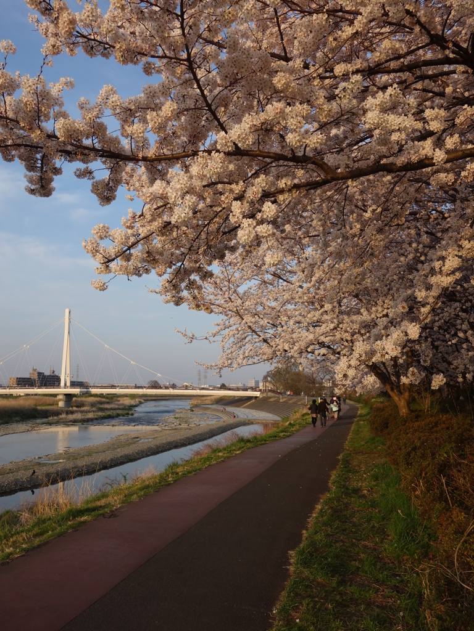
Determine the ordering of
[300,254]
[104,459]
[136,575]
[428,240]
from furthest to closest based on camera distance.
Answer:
[104,459], [300,254], [428,240], [136,575]

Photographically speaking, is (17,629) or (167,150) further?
(167,150)

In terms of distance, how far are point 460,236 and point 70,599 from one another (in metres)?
6.25

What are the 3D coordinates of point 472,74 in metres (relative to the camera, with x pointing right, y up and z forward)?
(3.08, 3.16, 5.64)

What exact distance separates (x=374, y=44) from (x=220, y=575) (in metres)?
6.55

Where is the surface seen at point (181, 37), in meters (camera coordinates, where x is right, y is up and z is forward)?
(-0.53, 2.70, 4.17)

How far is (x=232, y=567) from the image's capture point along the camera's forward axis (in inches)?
179

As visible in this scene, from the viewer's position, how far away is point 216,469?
33.8 feet

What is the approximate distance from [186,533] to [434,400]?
12622 mm

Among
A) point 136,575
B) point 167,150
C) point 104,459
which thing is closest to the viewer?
point 136,575

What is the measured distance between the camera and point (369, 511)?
6.47 metres

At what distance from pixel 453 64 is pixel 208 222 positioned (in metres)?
3.43

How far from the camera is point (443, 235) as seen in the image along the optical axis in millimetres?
7555

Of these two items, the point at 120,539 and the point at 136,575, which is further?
the point at 120,539

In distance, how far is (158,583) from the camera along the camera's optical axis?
4160mm

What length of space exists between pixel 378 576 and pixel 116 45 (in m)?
5.86

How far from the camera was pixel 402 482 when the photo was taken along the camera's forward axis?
6.19 meters

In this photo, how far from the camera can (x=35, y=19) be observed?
4.29 metres

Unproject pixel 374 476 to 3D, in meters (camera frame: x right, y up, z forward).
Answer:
(2.76, -3.22, 8.62)

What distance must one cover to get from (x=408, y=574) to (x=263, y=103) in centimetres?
501

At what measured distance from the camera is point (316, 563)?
455 cm

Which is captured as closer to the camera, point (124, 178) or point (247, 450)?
point (124, 178)

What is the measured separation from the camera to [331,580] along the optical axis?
13.7 feet
